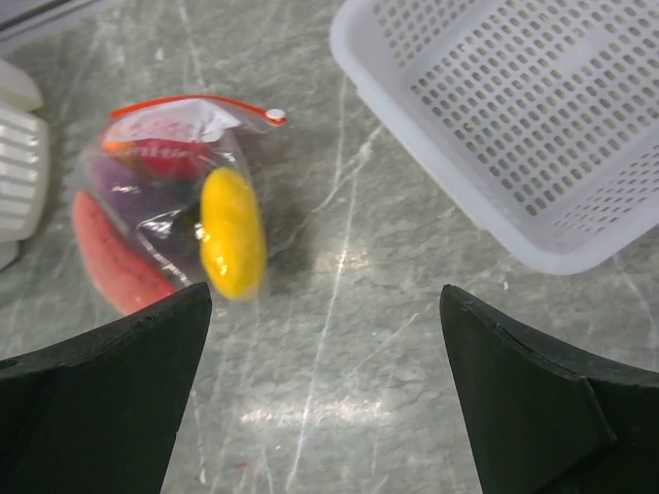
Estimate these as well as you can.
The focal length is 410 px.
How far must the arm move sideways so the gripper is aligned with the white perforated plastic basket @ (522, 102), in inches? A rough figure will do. 7 inches to the right
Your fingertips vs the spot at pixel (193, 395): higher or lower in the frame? higher
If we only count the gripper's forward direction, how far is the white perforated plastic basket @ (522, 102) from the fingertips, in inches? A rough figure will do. 10 inches
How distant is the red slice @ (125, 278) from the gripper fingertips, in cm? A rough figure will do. 28 centimetres
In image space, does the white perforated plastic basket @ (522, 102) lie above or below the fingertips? above
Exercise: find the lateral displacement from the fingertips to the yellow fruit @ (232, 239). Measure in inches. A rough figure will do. 3 inches to the left
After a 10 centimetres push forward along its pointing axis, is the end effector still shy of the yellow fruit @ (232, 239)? yes
